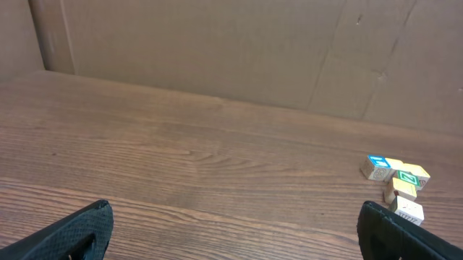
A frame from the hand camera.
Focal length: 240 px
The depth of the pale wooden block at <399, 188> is 34.1 centimetres.
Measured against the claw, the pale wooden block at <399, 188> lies right.
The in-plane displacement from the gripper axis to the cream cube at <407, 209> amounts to 23.2 centimetres right and 15.6 centimetres down.
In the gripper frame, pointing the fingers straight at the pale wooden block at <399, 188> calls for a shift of 24.6 centimetres right and 15.3 centimetres down.
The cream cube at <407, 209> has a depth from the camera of 30.7 centimetres.
